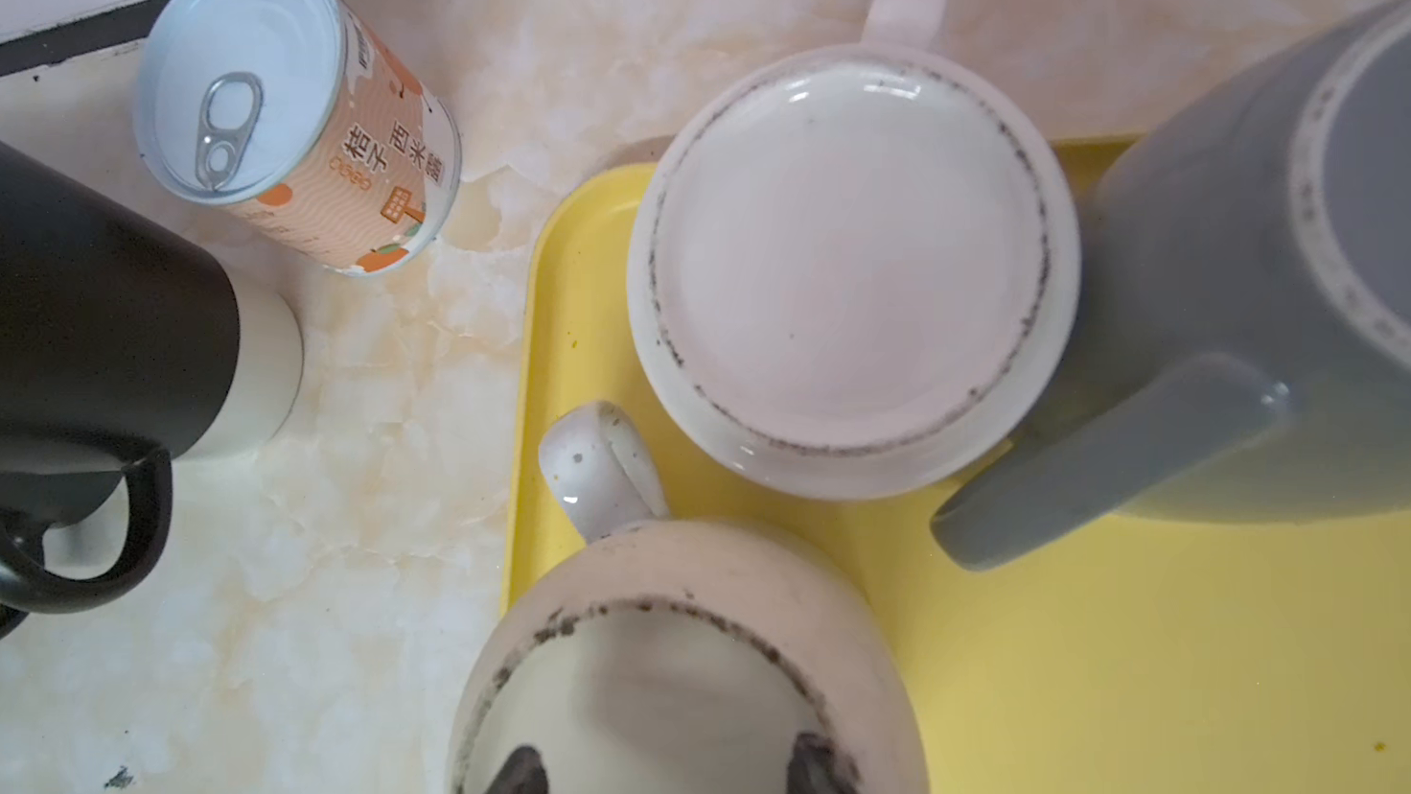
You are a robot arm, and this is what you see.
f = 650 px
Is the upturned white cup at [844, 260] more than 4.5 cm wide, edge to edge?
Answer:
yes
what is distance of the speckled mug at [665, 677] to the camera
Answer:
Close to 10.1 cm.
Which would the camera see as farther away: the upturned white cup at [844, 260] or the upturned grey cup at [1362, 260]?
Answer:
The upturned white cup is further.
